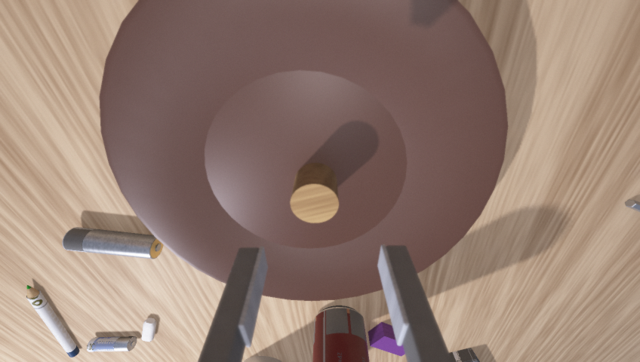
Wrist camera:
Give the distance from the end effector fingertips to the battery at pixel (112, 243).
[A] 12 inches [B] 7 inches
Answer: [B]
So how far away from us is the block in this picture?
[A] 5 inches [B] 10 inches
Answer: [B]
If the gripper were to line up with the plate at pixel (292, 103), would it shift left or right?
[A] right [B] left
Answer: [B]
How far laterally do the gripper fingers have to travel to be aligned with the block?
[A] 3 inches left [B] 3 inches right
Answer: [B]
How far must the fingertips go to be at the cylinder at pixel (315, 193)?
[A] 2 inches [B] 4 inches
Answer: [A]
